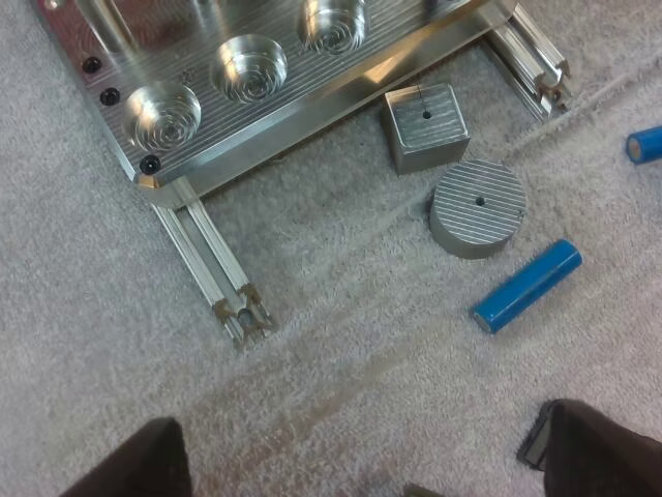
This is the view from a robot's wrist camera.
In a NumPy image array indexed as img[row, col] with row 0 at the top, is the row index of the round metal disc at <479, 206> smaller than that of the small square metal block at <426, 129>?
Answer: No
Is it false that the blue cylinder at <507, 302> sits right of the photo's centre?
Answer: No
Dragging the round metal disc to the right in the image: away from the centre or toward the centre?
Answer: Away from the centre
Zoomed in at the bottom of this image and scrolling up, which of the blue cylinder at <507, 302> or the round metal disc comes into view first?
Answer: The blue cylinder
